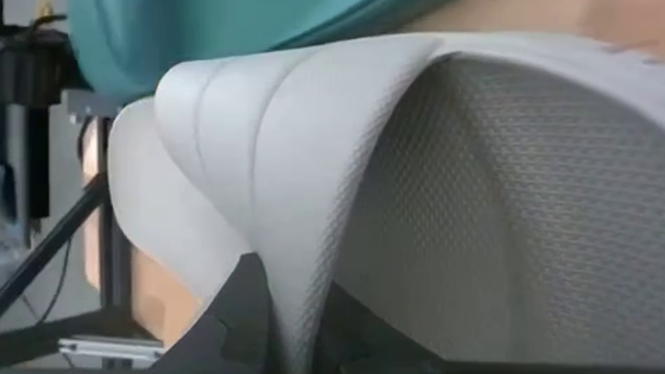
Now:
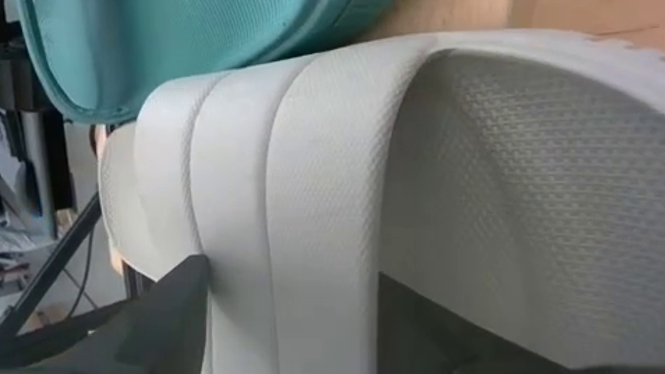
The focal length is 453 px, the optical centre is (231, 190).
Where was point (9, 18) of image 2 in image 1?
[7, 21]
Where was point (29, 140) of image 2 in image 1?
[12, 144]
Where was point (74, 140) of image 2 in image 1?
[59, 148]
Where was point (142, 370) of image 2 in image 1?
on the gripper
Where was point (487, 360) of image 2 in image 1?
on the gripper
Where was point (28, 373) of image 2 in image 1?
on the gripper
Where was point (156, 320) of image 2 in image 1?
on the gripper
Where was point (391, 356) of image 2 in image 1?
on the gripper
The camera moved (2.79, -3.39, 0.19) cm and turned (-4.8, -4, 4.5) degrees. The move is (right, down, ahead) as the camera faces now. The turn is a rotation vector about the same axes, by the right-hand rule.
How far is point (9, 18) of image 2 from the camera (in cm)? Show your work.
Match in image 1: (7, 21)
Lens distortion: small
Without the rotation = (7, 21) rotated by (4.8, 4, -4.5) degrees = (25, 0)
Shift in y = 0 - 18 = -18 px
Pixels from centre = 0 - 190 = -190 px
Depth = (focal length × move down - pixels from centre × move ahead) / shift = (453 × (-3.39) - (-190) × 0.19) / (-18) = (-1535.67 - (-36.1)) / (-18) = -1499.57 / (-18) = 83.3 cm
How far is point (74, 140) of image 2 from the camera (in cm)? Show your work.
Match in image 1: (59, 148)
Lens distortion: small
Without the rotation = (59, 148) rotated by (4.8, 4, -4.5) degrees = (89, 123)
Shift in y = 123 - 140 = -17 px
Pixels from centre = 123 - 190 = -67 px
Depth = (focal length × move down - pixels from centre × move ahead) / shift = (453 × (-3.39) - (-67) × 0.19) / (-17) = (-1535.67 - (-12.73)) / (-17) = -1522.94 / (-17) = 89.6 cm
